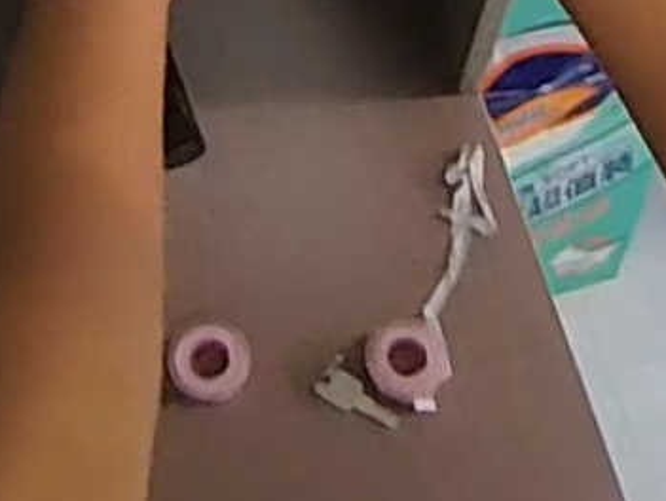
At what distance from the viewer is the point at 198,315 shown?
746 mm

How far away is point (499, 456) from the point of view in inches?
29.73

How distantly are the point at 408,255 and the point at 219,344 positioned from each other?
138 mm

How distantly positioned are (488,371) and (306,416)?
11.8 centimetres

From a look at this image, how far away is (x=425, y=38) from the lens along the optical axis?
888mm

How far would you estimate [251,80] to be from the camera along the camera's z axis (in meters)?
0.881

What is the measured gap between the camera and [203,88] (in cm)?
87.3

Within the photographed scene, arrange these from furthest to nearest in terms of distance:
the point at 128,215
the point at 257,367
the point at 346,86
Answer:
the point at 346,86 → the point at 257,367 → the point at 128,215

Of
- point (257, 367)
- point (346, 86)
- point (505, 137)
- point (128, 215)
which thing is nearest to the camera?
point (128, 215)

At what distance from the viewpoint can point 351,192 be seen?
804mm

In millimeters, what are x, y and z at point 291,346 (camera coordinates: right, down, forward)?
(-27, 60, 750)

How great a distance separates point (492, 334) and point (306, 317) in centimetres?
11.9

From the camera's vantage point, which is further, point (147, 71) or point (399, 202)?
point (399, 202)

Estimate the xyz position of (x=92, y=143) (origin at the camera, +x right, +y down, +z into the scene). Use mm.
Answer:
(-85, -38, 411)

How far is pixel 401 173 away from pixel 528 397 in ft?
0.554

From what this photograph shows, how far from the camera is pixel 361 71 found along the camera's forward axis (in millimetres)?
888

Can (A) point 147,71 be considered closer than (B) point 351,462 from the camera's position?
Yes

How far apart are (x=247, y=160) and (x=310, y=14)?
0.449 ft

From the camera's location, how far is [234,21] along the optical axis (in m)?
0.877

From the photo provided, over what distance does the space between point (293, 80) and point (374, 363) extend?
250 mm

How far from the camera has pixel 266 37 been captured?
0.882m

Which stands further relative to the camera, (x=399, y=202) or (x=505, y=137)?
(x=505, y=137)

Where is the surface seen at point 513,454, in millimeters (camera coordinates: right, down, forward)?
(110, 124, 756)
